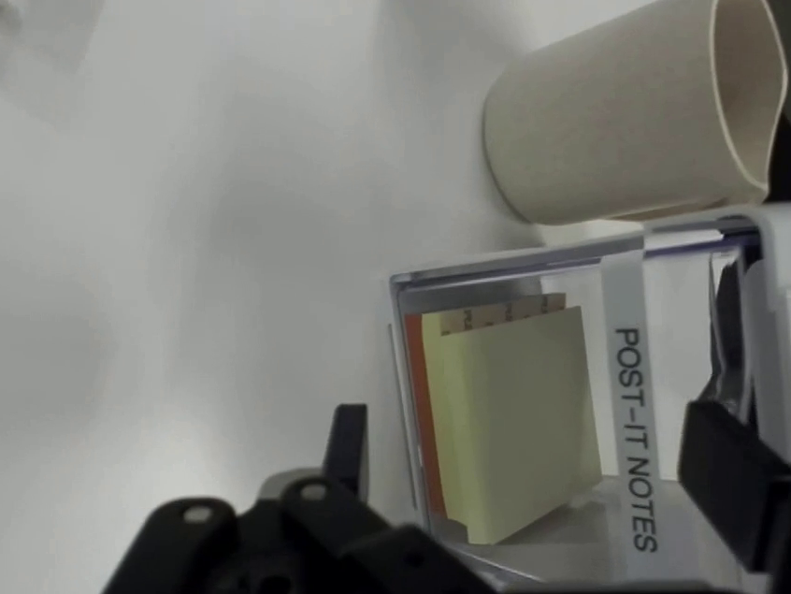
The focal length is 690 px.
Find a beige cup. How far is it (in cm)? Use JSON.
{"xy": [634, 113], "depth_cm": 25.0}
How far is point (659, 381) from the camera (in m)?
0.185
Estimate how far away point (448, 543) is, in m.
0.264
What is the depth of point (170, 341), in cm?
20.1
